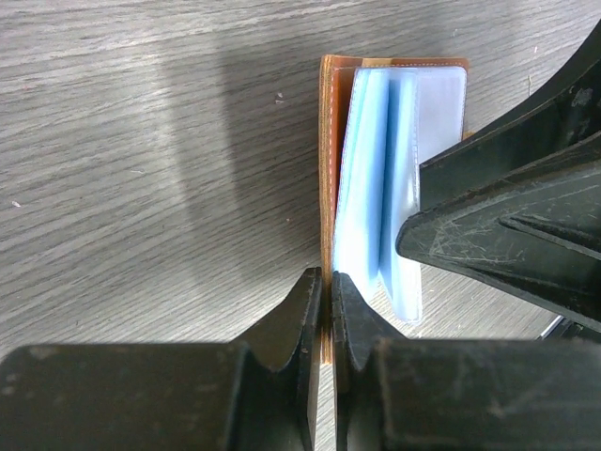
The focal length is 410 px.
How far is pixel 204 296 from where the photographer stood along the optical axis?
16.8 cm

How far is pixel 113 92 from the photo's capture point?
0.131 m

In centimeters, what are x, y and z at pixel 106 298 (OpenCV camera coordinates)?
(-6.7, 2.5, 14.6)

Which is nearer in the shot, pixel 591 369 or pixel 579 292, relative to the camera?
pixel 591 369

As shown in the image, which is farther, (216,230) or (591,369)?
(216,230)

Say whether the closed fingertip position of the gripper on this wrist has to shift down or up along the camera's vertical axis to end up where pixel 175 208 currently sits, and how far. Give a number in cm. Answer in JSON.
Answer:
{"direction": "up", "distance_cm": 2.5}

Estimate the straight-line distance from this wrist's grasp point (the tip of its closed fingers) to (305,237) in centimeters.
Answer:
4.4

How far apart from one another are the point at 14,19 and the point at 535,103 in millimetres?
174

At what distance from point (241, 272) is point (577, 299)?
12.9 centimetres

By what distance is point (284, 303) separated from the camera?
0.345 feet

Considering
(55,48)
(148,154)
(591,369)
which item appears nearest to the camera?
(591,369)

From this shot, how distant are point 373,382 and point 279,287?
5.95 inches

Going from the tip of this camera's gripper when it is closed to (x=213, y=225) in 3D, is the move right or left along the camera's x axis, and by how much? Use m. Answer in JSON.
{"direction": "left", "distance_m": 0.042}

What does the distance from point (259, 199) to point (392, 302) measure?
0.069 metres

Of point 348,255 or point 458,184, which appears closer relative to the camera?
point 348,255

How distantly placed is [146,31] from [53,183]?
5.6 centimetres

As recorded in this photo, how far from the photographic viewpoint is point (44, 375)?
0.112 feet

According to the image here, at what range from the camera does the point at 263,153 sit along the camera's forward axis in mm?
167

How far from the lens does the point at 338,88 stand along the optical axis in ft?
0.393

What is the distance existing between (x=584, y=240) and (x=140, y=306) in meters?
0.156

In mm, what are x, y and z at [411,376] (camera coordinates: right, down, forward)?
(9, 13, 33)

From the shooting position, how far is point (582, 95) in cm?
14.6

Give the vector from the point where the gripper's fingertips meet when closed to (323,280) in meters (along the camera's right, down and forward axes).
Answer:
(-0.001, -0.001, -0.017)

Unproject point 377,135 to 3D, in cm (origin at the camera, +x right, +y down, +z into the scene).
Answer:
(2.7, -3.1, 13.8)

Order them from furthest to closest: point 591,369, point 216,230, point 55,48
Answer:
point 216,230 → point 55,48 → point 591,369

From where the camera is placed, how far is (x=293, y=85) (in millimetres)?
167

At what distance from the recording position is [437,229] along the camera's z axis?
5.25 inches
